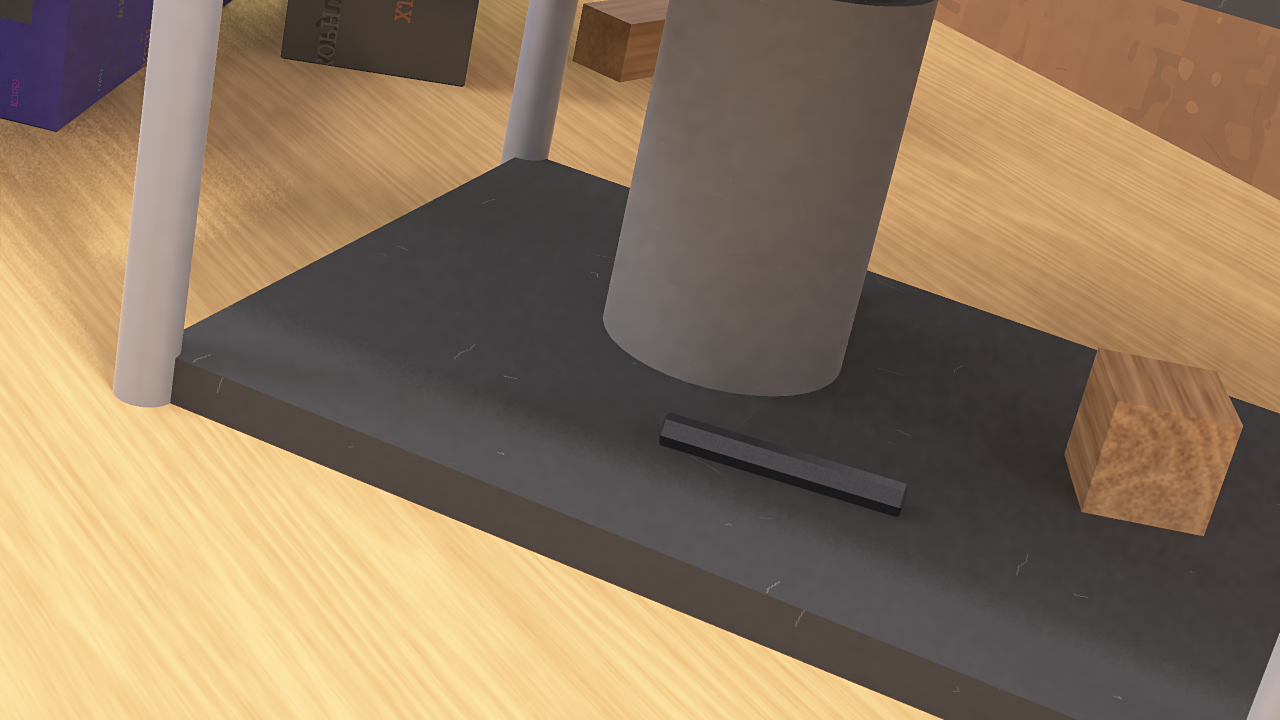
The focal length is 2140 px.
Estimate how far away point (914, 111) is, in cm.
91.0
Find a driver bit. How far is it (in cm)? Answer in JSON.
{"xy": [783, 464], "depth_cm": 54.4}
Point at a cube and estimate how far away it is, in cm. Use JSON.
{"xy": [1152, 442], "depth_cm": 55.7}
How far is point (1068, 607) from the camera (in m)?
0.518
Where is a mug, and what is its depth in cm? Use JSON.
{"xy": [762, 187], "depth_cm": 56.4}
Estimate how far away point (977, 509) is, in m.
0.556
